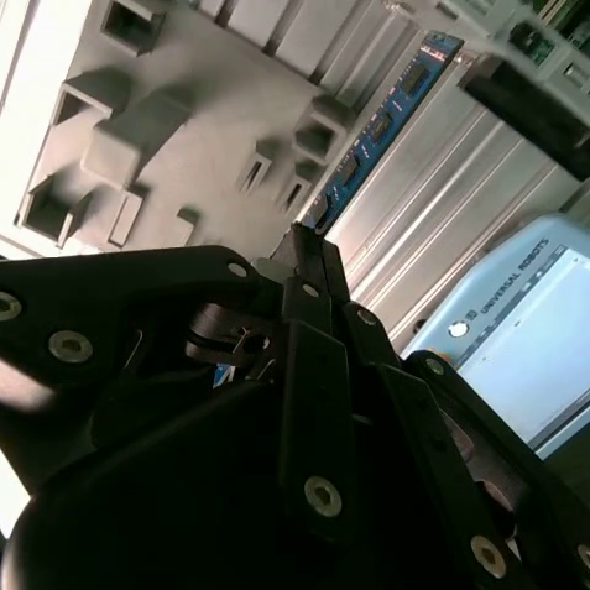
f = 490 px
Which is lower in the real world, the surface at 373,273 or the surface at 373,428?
the surface at 373,273

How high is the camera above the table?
395 millimeters

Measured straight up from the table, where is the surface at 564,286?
34 millimeters

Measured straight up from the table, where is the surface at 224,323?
306 millimeters

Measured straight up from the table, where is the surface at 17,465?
353 millimeters

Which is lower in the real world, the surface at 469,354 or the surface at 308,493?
the surface at 469,354

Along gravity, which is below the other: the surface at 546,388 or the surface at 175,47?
the surface at 175,47

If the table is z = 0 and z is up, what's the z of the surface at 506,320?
37 millimeters

